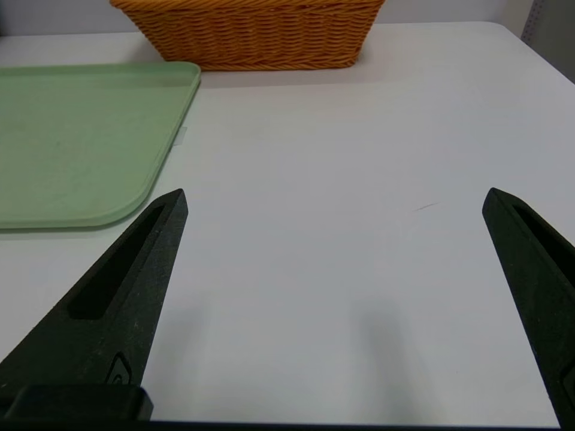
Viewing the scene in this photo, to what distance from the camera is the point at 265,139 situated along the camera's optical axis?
342 millimetres

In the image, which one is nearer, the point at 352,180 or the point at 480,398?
the point at 480,398

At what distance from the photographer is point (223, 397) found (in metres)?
0.178

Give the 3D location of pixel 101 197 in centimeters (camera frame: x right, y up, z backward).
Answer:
(-13.7, 1.3, -29.0)

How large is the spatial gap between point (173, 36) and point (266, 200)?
256 mm

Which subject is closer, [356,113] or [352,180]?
[352,180]

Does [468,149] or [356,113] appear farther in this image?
[356,113]

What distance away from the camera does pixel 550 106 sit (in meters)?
0.364

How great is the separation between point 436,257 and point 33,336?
21.2cm

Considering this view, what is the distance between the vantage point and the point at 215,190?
292 mm

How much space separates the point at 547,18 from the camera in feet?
2.158

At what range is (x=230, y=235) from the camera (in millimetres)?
256

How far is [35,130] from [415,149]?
0.346 m

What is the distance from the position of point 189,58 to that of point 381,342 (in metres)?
0.390

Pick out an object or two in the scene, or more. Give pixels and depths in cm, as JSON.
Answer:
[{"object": "orange-tan basket", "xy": [250, 36], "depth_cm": 41.9}, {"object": "tray", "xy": [33, 138], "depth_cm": 35.8}]

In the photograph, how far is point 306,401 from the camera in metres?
0.174

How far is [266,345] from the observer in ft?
0.644

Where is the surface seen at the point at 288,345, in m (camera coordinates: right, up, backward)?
(0.001, -0.065, -0.196)
